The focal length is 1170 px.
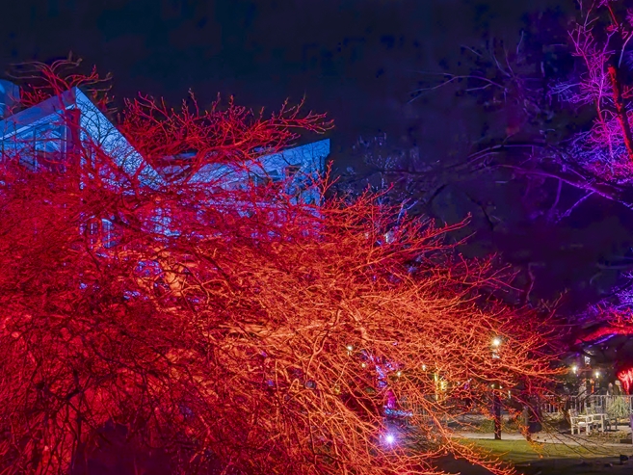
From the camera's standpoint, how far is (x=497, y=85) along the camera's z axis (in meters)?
21.8

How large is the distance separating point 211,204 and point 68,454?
2.19m

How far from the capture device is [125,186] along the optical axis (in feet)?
29.1

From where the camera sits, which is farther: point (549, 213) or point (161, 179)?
point (549, 213)

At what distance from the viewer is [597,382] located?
40.0 meters

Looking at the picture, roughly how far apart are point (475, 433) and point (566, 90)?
42.0ft

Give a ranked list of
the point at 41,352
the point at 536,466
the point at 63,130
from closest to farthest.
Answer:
the point at 41,352
the point at 63,130
the point at 536,466

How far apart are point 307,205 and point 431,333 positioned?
61.4 inches

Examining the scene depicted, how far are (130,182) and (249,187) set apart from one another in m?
0.99

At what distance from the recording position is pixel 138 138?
9412mm

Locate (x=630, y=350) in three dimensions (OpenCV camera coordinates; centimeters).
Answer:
(828, 297, 3119)

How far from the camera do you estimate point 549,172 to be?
21.7m

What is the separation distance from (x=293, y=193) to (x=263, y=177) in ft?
0.92

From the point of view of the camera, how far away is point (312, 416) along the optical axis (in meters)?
8.67

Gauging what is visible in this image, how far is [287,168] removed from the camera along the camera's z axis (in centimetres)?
1013

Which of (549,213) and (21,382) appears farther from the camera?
(549,213)

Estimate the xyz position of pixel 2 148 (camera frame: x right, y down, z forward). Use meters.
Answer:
(-2.47, -0.70, 9.17)

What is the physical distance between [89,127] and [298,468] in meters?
3.61

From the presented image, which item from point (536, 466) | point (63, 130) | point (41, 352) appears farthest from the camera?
point (536, 466)

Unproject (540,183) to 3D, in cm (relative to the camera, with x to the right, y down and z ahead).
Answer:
(435, -105, 2293)

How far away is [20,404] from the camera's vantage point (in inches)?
332

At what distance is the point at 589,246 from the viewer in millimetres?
23443

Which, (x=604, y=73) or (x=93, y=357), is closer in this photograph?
(x=93, y=357)
